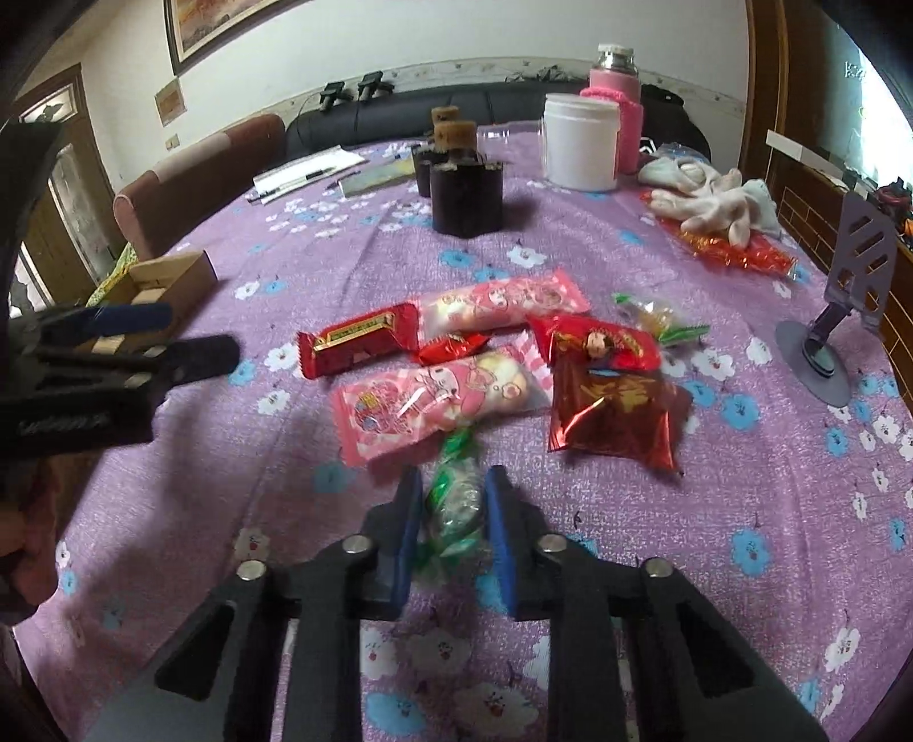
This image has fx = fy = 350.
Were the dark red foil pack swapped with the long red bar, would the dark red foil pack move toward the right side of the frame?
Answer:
no
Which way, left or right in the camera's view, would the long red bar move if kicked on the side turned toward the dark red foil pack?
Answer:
left
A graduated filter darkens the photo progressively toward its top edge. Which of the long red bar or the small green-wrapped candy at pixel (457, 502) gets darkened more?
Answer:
the long red bar
